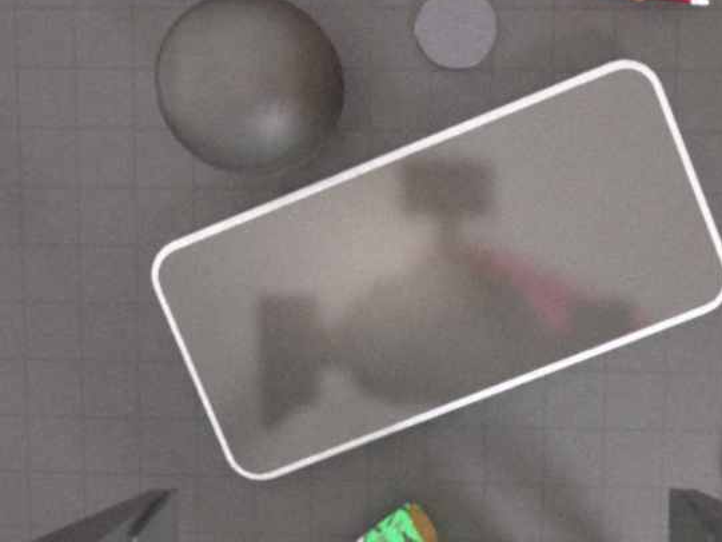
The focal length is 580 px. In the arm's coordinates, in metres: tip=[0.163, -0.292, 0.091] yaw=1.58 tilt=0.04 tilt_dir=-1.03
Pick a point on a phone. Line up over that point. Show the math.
Phone: at (443, 271)
Spot straight below the gripper: (429, 443)
Error right in the picture ≈ 0.004 m
Error up in the picture ≈ 0.050 m
Picture right, in the arm's axes = (cos(yaw), sin(yaw)) = (cos(1.58), sin(1.58)) = (-0.009, 1.000)
Picture up, in the arm's axes = (-sin(yaw), cos(yaw)) = (-1.000, -0.009)
Move = error right × picture right + error up × picture up = 0.004 × (-0.009, 1.000) + 0.050 × (-1.000, -0.009) = (-0.050, 0.004) m
New position = tip + move = (0.163, -0.292) + (-0.050, 0.004) = (0.113, -0.288) m
Length of the move = √((-0.050)² + 0.004²) = 0.050 m
Lined up already (within 0.02 m)? 0.050 ≥ 0.02, so no
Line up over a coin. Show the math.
Coin: at (457, 28)
Spot straight below the gripper: (429, 443)
Error right in the picture ≈ 0.007 m
Error up in the picture ≈ 0.114 m
Picture right, in the arm's axes = (cos(yaw), sin(yaw)) = (cos(1.58), sin(1.58)) = (-0.009, 1.000)
Picture up, in the arm's axes = (-sin(yaw), cos(yaw)) = (-1.000, -0.009)
Move = error right × picture right + error up × picture up = 0.007 × (-0.009, 1.000) + 0.114 × (-1.000, -0.009) = (-0.114, 0.006) m
New position = tip + move = (0.163, -0.292) + (-0.114, 0.006) = (0.049, -0.286) m
Length of the move = √((-0.114)² + 0.006²) = 0.114 m
Lined up already (within 0.02 m)? 0.114 ≥ 0.02, so no
